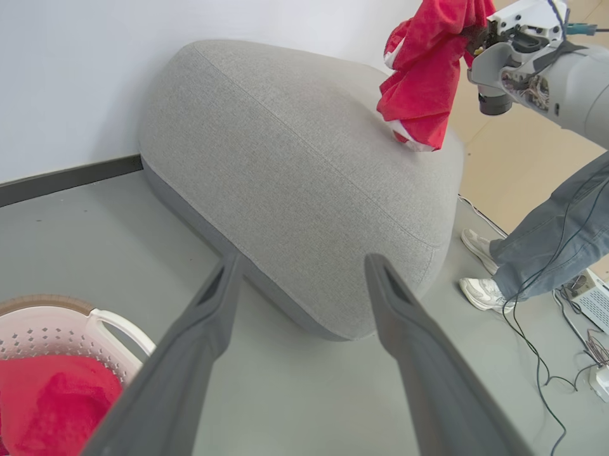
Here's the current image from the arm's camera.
If I'm looking through this camera, how far away is the seat seen at 296,171 in centimetres? Digits only.
Answer: 44.4
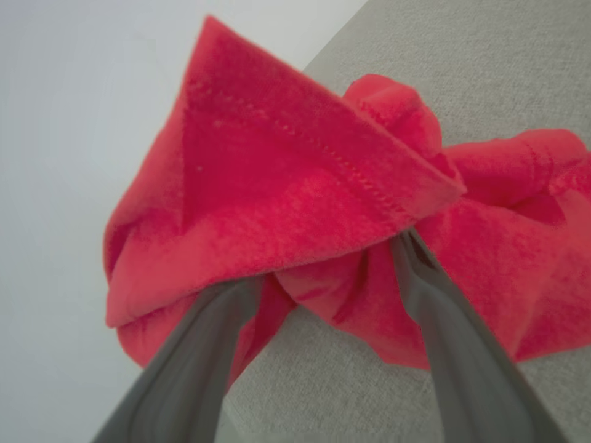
If I'm looking through this camera, how far away is the point at 4,149 in centimetres? Digits only.
Answer: 32.7
